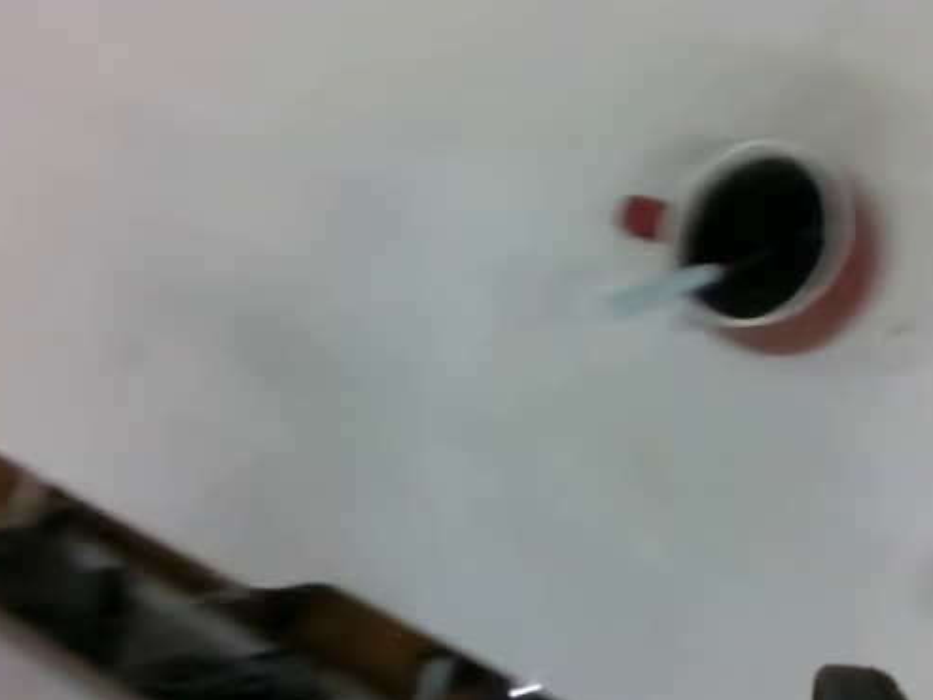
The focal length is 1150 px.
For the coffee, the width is 7.6 cm.
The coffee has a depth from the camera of 55.4 cm.
